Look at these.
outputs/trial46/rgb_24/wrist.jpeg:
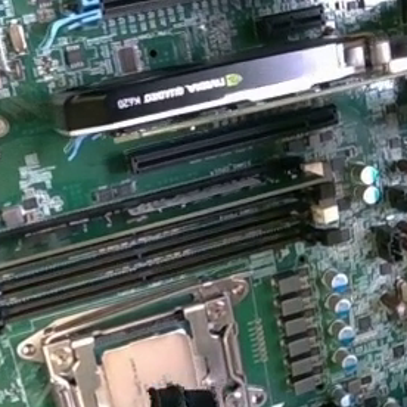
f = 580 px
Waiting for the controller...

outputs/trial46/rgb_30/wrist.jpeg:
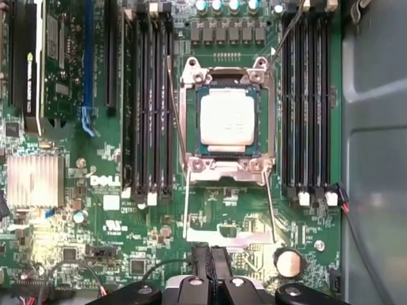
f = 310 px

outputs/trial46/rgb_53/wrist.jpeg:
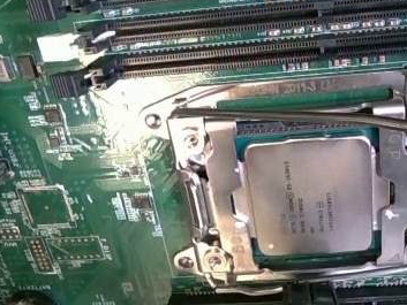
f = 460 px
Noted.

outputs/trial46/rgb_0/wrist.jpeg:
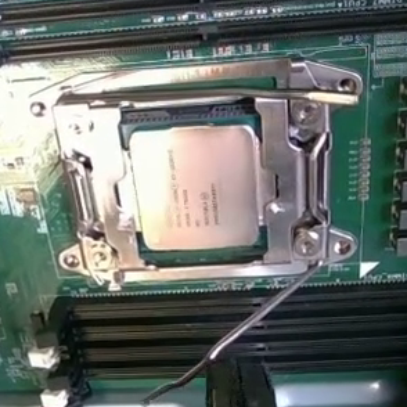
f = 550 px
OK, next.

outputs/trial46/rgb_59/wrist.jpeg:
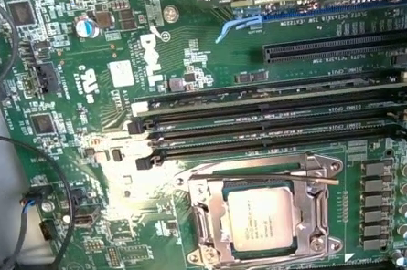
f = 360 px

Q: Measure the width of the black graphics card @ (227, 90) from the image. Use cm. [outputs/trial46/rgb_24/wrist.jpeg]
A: Best guess: 1.4 cm.
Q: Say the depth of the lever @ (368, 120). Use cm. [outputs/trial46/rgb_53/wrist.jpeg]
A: It's about 13.4 cm away.
